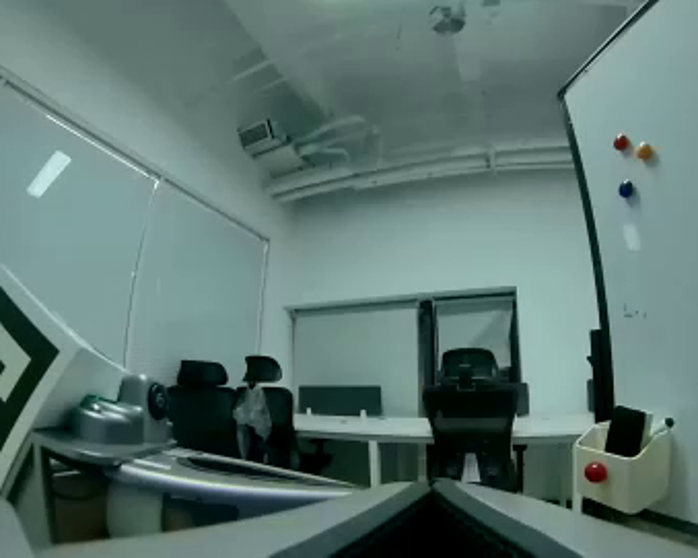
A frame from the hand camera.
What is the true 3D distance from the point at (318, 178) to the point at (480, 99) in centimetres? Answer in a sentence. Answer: The point at (318, 178) and the point at (480, 99) are 159 centimetres apart.
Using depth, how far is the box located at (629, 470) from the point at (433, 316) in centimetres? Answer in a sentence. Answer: distance from the box located at (629, 470) to the point at (433, 316) is roughly 236 centimetres
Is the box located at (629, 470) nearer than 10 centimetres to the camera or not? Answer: no
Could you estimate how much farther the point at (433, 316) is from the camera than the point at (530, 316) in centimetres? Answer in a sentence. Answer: How much farther the point at (433, 316) is than the point at (530, 316) from the camera: 46 centimetres.
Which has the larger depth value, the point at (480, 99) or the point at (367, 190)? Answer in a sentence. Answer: Between the point at (480, 99) and the point at (367, 190), the more distant from the lens is the point at (367, 190).
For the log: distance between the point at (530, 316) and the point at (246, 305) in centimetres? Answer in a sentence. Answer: The distance of the point at (530, 316) from the point at (246, 305) is about 237 centimetres.
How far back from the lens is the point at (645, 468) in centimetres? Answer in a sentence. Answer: The scene depth at the point at (645, 468) is 23 centimetres.
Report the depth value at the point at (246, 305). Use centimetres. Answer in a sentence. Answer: Looking through the camera, the point at (246, 305) is about 276 centimetres away.
